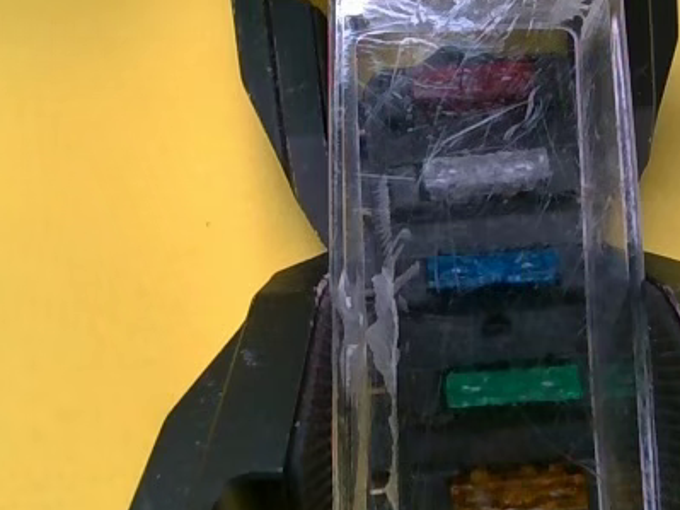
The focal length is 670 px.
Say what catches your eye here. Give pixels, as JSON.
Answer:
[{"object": "clear cover", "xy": [484, 302]}]

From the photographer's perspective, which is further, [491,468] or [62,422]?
[62,422]

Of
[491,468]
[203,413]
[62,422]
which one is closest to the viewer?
[203,413]

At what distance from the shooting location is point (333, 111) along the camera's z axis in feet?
0.310

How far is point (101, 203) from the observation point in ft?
0.464

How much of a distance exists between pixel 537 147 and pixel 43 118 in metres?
0.107

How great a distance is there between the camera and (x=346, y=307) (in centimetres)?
9.2

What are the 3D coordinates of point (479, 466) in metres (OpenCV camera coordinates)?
(0.019, 0.028, 0.089)

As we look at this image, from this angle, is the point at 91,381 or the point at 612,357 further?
the point at 91,381

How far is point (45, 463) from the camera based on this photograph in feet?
0.450

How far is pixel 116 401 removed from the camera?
0.448 feet

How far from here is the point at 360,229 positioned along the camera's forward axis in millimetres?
93

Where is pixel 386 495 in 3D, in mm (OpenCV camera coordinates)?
(7, 32, 91)

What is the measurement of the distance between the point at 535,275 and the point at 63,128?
106mm

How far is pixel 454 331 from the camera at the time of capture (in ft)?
0.297

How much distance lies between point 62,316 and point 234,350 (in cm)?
8.0

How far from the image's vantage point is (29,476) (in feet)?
0.450

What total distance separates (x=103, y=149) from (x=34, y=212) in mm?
19
